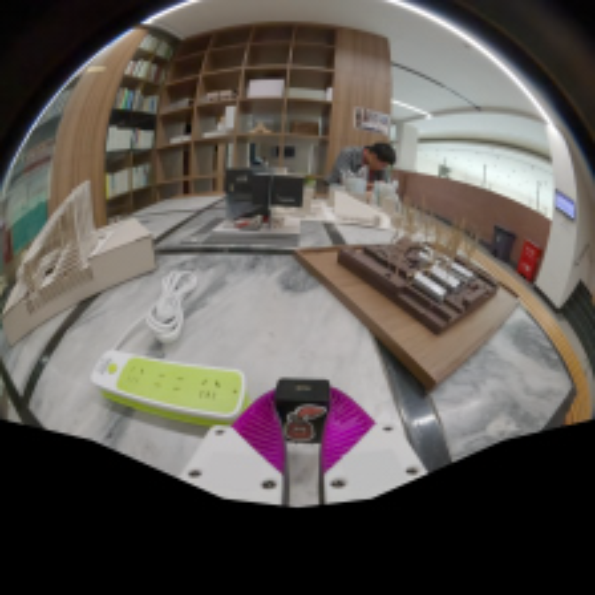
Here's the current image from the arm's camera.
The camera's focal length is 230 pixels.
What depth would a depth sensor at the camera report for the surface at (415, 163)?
5.529m
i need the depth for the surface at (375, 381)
0.260m
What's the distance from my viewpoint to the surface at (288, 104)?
2.093m
